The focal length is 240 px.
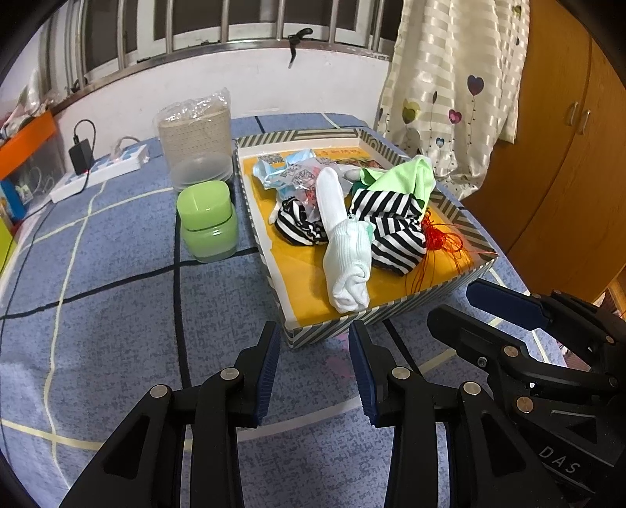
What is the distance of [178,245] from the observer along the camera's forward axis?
22.2cm

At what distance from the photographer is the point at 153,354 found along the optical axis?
148mm

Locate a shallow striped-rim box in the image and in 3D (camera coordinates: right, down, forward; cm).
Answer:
(328, 328), at (1.0, 4.1, 15.4)

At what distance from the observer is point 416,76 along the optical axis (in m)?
0.461

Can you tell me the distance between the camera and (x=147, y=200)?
268 millimetres

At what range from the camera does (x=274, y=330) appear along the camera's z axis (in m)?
0.106

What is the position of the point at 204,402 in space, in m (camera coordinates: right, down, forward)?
(-0.033, 0.043, 0.060)

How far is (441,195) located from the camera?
0.868ft

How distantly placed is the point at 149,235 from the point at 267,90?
1.686 feet

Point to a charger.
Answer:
(81, 156)

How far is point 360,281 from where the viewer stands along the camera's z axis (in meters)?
0.148

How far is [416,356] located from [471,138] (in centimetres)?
69.9

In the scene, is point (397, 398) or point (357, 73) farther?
point (357, 73)

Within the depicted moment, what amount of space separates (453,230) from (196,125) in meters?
0.322

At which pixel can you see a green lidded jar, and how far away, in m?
[207,222], 0.181 m

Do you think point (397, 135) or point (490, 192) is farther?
point (490, 192)

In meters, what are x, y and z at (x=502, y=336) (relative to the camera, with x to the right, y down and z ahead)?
(0.082, 0.031, 0.077)

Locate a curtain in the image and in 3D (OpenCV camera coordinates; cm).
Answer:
(449, 90), at (41.7, -53.2, 49.5)

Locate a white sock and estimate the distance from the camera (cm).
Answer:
[344,254], 15.7 cm

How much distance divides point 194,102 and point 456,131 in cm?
74.4

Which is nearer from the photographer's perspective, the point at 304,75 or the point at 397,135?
the point at 304,75

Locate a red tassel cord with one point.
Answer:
[442,238]

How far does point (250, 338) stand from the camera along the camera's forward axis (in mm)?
168
